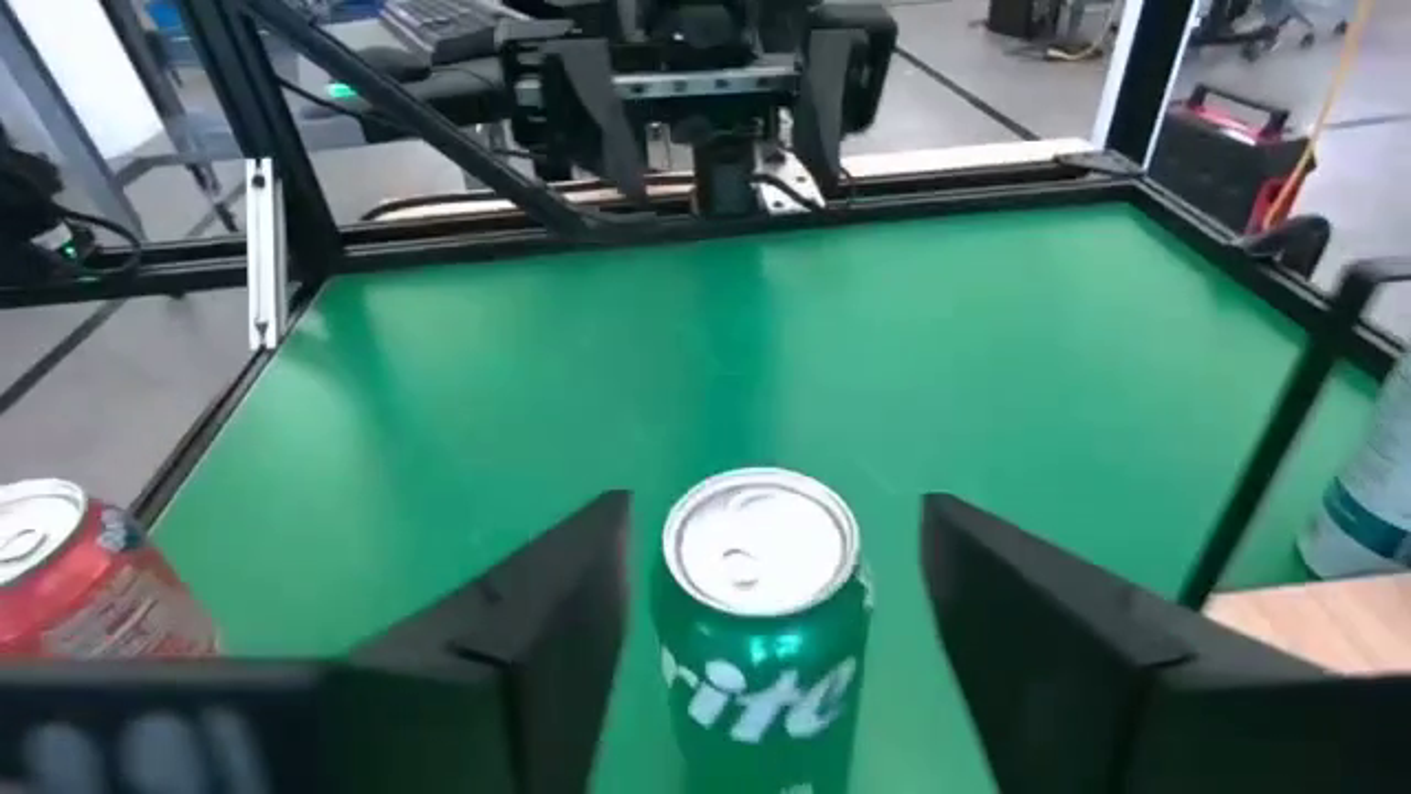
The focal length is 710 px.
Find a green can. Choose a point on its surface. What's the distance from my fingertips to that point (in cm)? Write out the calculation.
Where the fingertips would meet: pixel (784, 520), depth ~ 10.9 cm
Green can: pixel (757, 618), depth ~ 17.4 cm
Forward = object depth - fingertip depth = 17.4 - 10.9 = 6.5 cm
Right of the fingertips ~ 0.0 cm
Down from the fingertips ~ 3.5 cm
Distance = sqrt(forward**2 + right**2 + down**2) = sqrt(6.5**2 + 0.0**2 + 3.5**2) = 7.4 cm
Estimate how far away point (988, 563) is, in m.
0.08
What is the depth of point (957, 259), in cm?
57.9
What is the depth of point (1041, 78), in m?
3.67
